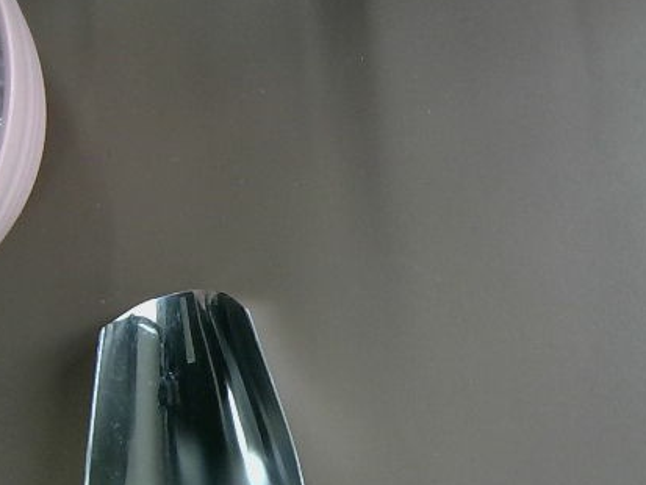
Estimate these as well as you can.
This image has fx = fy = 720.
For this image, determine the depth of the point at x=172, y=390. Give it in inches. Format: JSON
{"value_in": 13.0}
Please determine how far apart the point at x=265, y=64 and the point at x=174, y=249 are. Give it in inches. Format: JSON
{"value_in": 3.9}
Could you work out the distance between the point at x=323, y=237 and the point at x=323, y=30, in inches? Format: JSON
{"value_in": 4.0}
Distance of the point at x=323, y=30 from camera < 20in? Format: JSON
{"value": true}
